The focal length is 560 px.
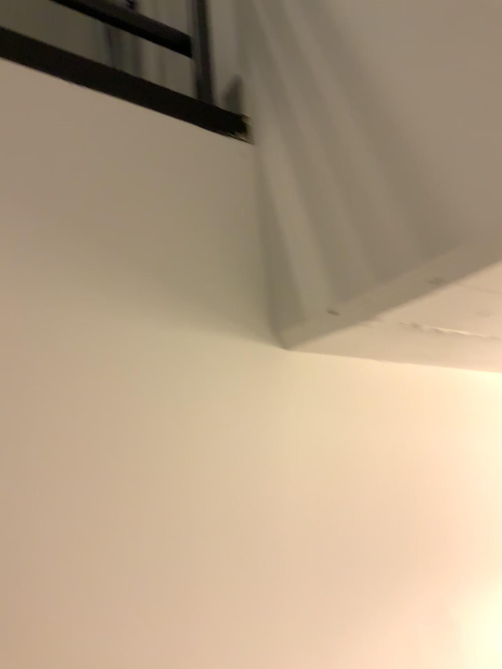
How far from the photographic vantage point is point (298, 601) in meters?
0.70

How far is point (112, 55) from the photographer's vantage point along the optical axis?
1.10 metres

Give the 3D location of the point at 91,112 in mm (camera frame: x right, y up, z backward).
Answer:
(-210, 286, -742)

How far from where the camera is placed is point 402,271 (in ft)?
2.03

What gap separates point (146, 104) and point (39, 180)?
10.5 inches

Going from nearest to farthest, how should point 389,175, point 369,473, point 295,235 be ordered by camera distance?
point 389,175 → point 295,235 → point 369,473

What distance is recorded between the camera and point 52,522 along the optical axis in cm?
56

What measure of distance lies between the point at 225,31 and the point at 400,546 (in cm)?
91

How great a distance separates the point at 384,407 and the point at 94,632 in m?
0.54

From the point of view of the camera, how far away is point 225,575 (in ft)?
2.12

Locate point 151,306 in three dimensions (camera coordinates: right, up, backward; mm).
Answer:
(-124, 27, -705)

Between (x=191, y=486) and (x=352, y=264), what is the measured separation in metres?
0.33

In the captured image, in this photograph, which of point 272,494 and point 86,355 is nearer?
point 86,355

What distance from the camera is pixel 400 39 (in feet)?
2.10

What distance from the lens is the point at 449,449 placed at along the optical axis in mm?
950

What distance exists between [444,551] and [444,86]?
0.68 meters

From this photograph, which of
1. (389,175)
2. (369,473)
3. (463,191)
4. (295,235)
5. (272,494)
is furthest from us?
(369,473)

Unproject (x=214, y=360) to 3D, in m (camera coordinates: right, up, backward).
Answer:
(-0.05, -0.04, -0.73)

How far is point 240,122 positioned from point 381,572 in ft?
2.35

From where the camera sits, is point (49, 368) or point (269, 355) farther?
point (269, 355)

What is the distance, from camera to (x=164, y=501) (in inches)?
25.0

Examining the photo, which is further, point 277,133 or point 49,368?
point 277,133

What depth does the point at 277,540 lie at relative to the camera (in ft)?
2.33
